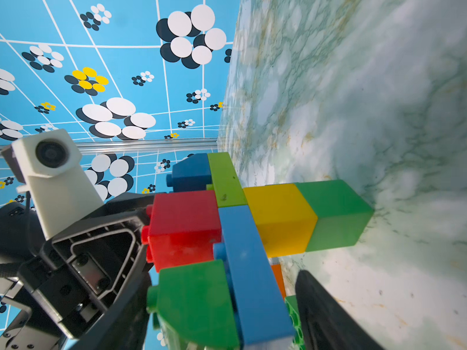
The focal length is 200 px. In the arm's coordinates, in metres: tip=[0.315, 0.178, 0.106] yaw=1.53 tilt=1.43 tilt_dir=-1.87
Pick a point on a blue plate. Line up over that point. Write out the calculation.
Blue plate: at (248, 266)
Going straight down, the gripper lands at: (390, 264)
Gap right in the image ≈ 0.009 m, after correcting for the viewing angle (in raw pixels, the point is left of the landing spot)
Gap up in the image ≈ 0.013 m
Image right, in the arm's axes = (cos(yaw), sin(yaw)) = (cos(1.53), sin(1.53)) = (0.041, 0.999)
Image up, in the arm's axes = (-sin(yaw), cos(yaw)) = (-0.999, 0.041)
Move = gap right × image right + gap up × image up = 0.009 × (0.041, 0.999) + 0.013 × (-0.999, 0.041) = (-0.013, 0.010) m
New position = tip + move = (0.315, 0.178) + (-0.013, 0.010) = (0.302, 0.188) m
Distance to move = √((-0.013)² + 0.010²) = 0.016 m
Lined up before moving (within 0.02 m)? 0.016 < 0.02, so yes
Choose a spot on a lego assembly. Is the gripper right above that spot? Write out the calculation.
Lego assembly: at (279, 218)
Going straight down, the gripper lands at: (390, 264)
Gap right in the image ≈ -0.016 m
Gap up in the image ≈ 0.021 m
Image right, in the arm's axes = (cos(yaw), sin(yaw)) = (cos(1.53), sin(1.53)) = (0.041, 0.999)
Image up, in the arm's axes = (-sin(yaw), cos(yaw)) = (-0.999, 0.041)
Move = gap right × image right + gap up × image up = -0.016 × (0.041, 0.999) + 0.021 × (-0.999, 0.041) = (-0.022, -0.015) m
New position = tip + move = (0.315, 0.178) + (-0.022, -0.015) = (0.293, 0.163) m
Distance to move = √((-0.022)² + (-0.015)²) = 0.027 m
Lined up (within 0.02 m)? 0.027 ≥ 0.02, so no
